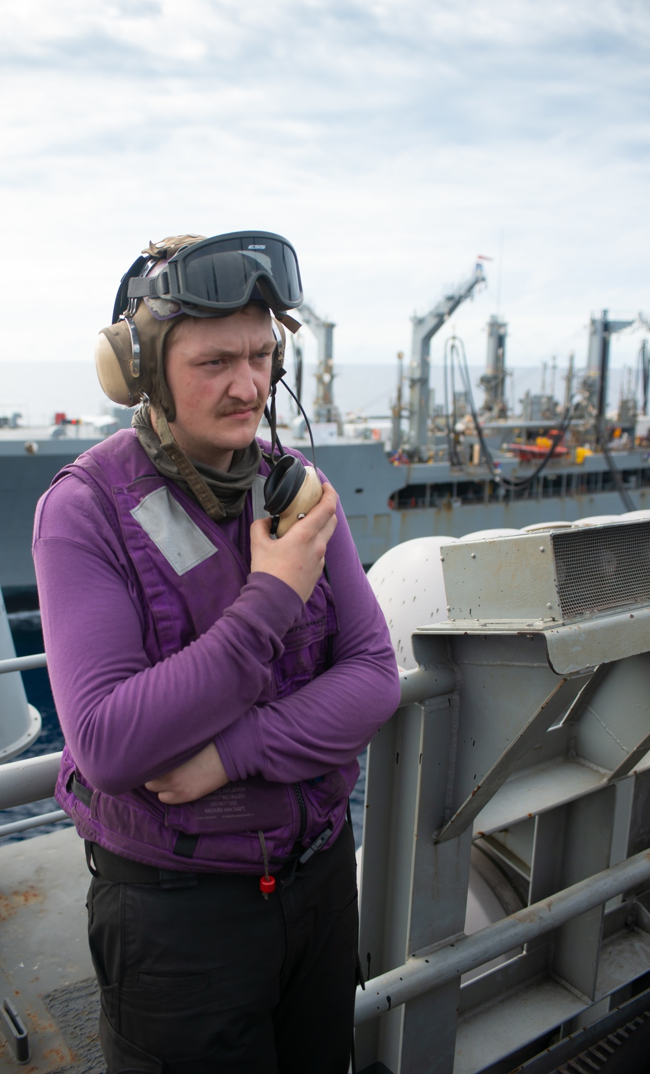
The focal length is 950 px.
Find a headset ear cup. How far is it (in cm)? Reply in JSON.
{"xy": [116, 364], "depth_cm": 109.4}
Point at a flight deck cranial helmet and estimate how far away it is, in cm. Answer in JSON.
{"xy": [192, 296], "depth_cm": 103.3}
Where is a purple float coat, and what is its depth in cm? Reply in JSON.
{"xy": [199, 669], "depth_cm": 97.9}
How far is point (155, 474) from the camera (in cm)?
110.1
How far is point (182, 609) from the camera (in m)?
1.069
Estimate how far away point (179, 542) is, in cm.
107.4
